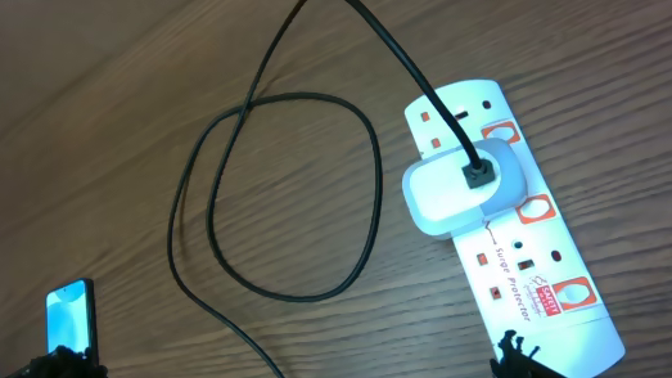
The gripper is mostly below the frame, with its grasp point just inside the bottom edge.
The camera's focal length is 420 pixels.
Is the fingertip distance to the power strip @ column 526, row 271 shorter than 40 cm?
yep

